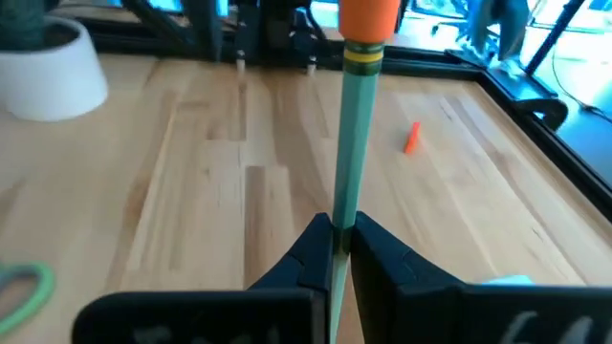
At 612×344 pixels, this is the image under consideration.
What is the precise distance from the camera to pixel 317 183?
32.2cm

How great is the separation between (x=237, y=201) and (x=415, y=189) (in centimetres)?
18.9

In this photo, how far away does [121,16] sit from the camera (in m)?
0.50

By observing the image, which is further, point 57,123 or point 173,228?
point 57,123

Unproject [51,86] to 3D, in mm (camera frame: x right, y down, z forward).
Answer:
(-260, -85, 303)

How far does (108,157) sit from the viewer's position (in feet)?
1.00

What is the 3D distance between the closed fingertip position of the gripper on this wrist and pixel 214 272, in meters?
0.17

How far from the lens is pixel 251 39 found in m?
0.47

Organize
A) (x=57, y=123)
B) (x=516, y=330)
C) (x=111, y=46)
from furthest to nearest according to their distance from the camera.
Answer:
(x=111, y=46) → (x=57, y=123) → (x=516, y=330)

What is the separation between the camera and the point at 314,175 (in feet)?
1.08

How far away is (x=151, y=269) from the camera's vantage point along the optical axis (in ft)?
0.77

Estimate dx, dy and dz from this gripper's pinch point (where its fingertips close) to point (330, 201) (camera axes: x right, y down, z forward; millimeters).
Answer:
(7, 10, 200)

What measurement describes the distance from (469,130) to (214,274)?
0.38 meters

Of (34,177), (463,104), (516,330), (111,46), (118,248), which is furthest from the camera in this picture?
(463,104)

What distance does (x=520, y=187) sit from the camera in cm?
36.8

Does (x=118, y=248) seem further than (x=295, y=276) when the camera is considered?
Yes

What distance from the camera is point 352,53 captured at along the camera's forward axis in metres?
0.07

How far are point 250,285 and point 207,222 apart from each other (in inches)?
2.72

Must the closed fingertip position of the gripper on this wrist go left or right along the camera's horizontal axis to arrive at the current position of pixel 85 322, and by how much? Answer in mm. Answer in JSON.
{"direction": "left", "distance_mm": 36}

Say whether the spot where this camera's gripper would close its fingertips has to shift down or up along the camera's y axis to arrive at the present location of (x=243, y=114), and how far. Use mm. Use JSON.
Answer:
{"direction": "up", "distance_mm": 91}

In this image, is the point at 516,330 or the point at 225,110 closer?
the point at 516,330

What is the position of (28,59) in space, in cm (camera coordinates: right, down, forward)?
(-26.2, -10.4, 28.1)

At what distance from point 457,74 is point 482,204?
11.81 inches

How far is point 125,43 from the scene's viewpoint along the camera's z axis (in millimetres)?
432

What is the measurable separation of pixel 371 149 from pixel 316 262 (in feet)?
1.04

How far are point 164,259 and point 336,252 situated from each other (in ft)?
0.64

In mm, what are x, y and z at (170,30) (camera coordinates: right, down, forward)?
(-201, -201, 433)
